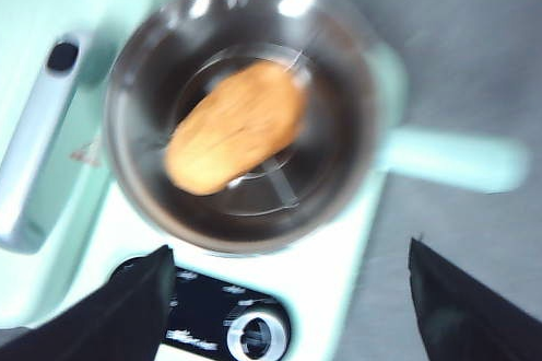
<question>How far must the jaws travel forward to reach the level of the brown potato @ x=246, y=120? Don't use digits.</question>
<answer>fifteen centimetres</answer>
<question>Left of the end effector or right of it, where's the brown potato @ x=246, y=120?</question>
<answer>left</answer>
